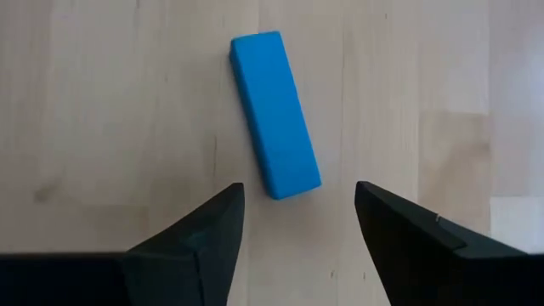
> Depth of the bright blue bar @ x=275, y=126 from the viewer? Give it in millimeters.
124 mm
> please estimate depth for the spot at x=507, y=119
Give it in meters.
0.17 m
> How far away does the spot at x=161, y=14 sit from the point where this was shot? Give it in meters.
0.13 m
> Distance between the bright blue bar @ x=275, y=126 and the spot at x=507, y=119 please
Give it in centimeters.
15 cm
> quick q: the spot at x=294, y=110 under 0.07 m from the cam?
No
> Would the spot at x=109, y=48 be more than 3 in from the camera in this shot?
Yes
